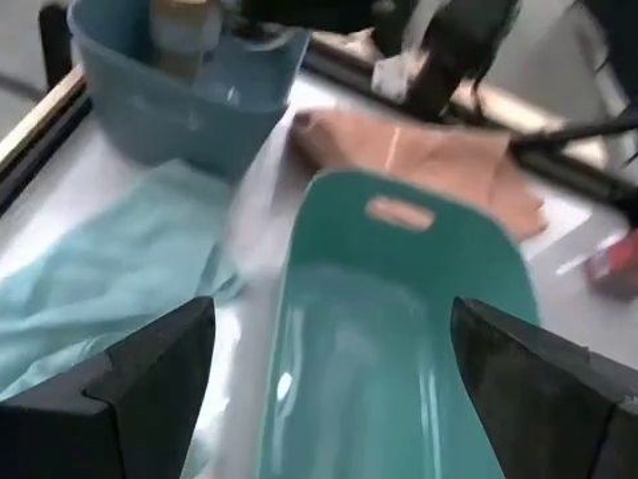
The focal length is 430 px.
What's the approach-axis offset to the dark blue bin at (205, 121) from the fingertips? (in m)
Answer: ~0.280 metres
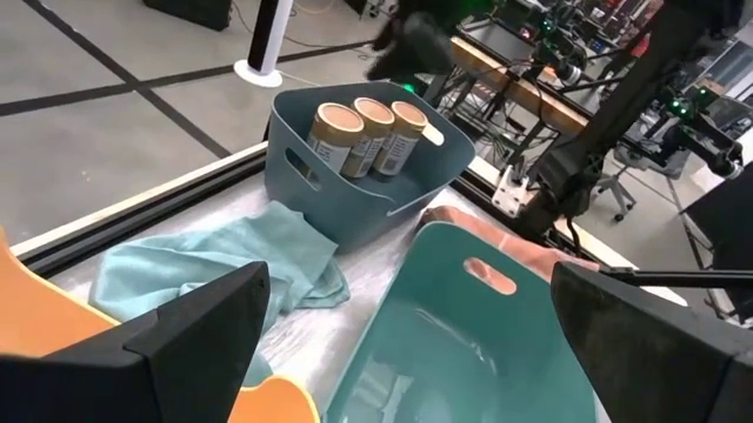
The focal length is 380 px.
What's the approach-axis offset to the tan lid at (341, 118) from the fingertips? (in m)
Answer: ~0.370 metres
